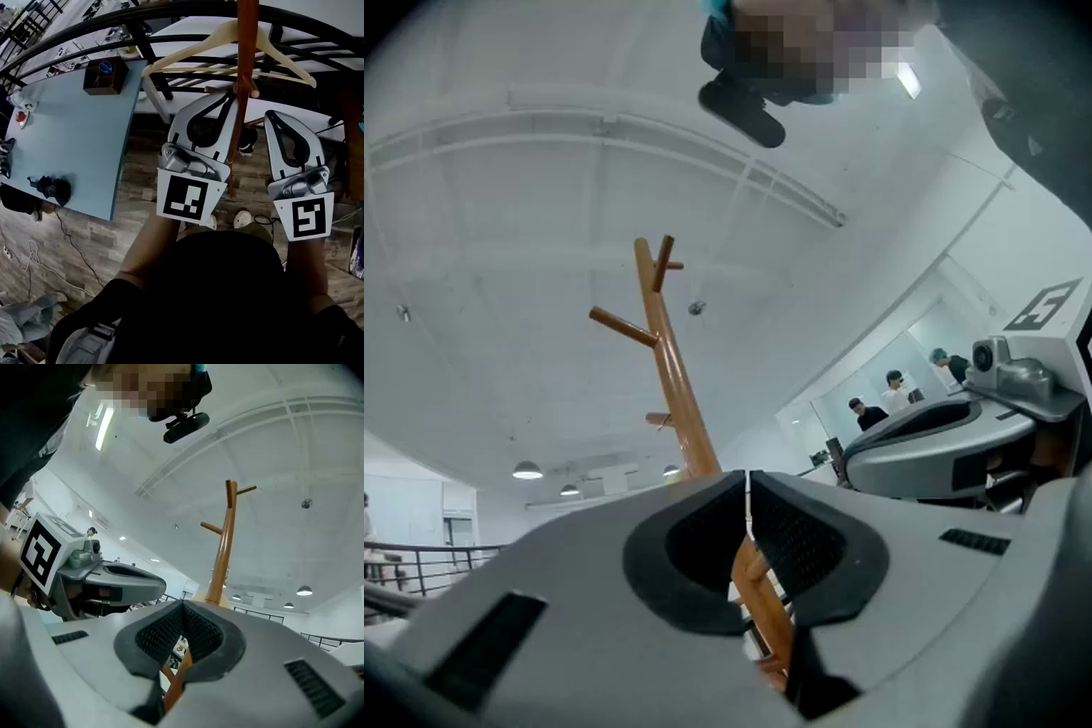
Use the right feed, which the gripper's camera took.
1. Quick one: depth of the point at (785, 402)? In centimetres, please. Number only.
347.7
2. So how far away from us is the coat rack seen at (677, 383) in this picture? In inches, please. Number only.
9.1
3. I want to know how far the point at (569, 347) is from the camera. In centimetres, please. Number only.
275.1
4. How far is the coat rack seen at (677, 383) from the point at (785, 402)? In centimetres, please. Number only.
345.6
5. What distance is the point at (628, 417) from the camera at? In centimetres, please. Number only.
464.6
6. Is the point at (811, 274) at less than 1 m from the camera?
no
